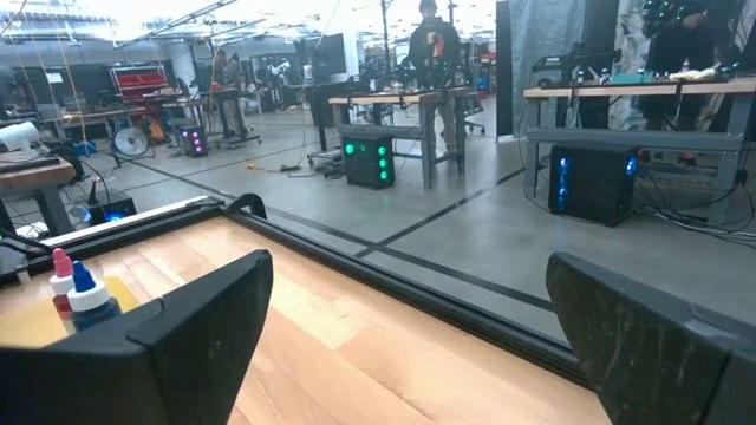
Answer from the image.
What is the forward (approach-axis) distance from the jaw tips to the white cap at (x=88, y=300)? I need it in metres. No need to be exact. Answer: ~0.18 metres.
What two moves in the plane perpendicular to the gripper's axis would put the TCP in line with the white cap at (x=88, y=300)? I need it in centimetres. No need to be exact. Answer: Left 26 centimetres / down 13 centimetres.
